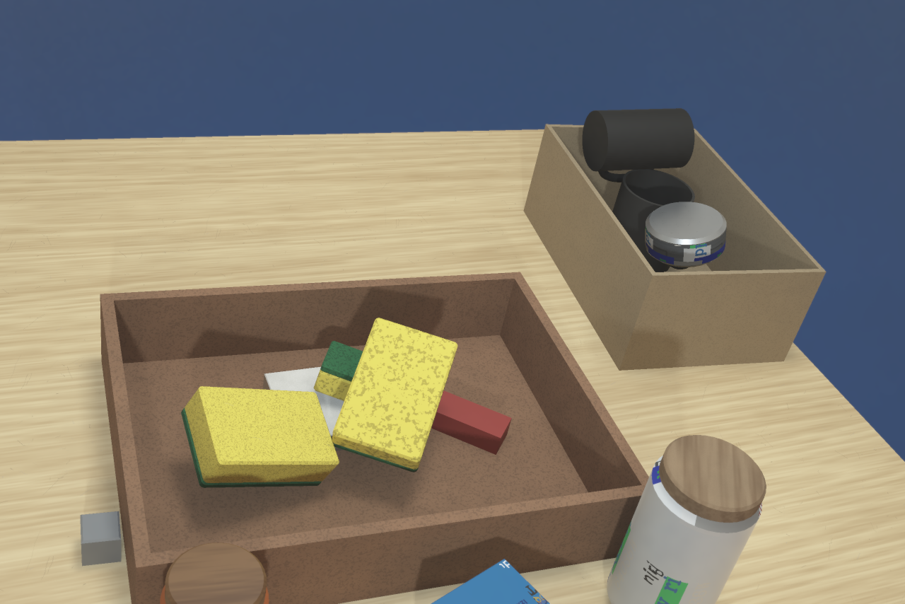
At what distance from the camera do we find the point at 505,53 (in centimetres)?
411.8

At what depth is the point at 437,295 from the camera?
3.378 ft

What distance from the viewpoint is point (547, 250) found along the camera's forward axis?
1.243 m

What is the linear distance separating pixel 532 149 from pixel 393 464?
689 millimetres

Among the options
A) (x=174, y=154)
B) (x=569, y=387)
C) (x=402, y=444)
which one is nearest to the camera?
(x=402, y=444)

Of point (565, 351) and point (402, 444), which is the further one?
point (565, 351)

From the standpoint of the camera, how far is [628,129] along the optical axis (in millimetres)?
1160

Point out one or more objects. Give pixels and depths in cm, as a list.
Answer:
- block (471, 423): 94.5 cm
- can (685, 234): 111.1 cm

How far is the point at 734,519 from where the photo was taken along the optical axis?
2.426ft

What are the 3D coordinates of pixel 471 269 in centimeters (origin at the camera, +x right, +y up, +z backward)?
(2.2, 3.6, -118.4)

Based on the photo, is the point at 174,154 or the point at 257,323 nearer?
the point at 257,323

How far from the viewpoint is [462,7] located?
442.8 centimetres

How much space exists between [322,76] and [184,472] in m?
2.957

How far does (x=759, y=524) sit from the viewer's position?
0.942 meters

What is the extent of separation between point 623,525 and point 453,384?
234 mm

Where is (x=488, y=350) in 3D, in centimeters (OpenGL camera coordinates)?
(3.6, -4.9, -106.7)

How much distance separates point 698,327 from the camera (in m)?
1.078

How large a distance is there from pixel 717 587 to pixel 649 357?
0.336 metres
